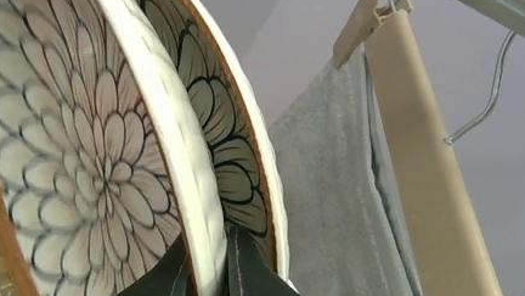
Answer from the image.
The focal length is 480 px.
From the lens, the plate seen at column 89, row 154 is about 8 inches away.
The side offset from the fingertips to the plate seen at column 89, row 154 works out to 2 inches left.
